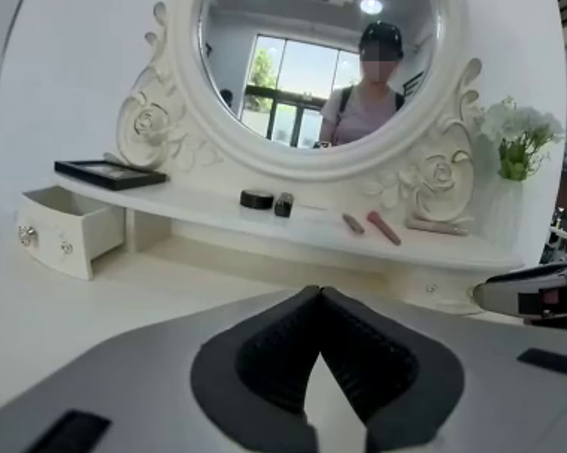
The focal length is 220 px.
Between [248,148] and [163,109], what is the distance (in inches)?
6.69

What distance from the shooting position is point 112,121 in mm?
354

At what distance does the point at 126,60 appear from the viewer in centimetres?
31.2

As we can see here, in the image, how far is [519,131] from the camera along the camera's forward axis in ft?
0.721

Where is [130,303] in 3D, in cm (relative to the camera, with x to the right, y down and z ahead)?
(-16.2, 8.7, 22.5)

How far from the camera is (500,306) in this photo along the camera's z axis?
0.153 metres

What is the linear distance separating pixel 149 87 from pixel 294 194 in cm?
32.4

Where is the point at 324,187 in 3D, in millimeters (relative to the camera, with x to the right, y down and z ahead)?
(65, -62, 352)

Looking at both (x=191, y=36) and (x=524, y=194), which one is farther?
(x=524, y=194)

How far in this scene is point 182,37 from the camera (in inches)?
11.22

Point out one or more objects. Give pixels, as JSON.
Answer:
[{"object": "drawer", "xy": [67, 228]}]

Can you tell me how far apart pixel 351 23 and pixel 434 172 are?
30.5 centimetres

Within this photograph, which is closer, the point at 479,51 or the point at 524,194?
the point at 479,51

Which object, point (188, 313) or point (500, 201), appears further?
point (500, 201)

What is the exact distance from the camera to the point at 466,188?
31.6 centimetres

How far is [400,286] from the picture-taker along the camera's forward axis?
0.309 meters

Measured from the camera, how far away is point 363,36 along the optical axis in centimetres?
28.6

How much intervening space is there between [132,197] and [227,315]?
252 mm
